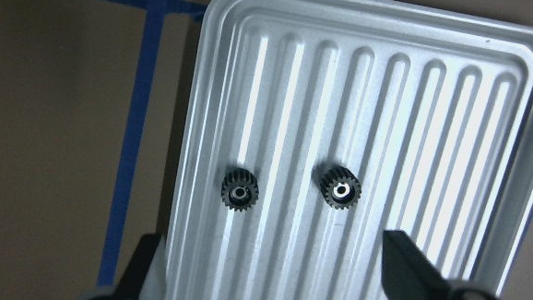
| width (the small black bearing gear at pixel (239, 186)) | 2.0 cm |
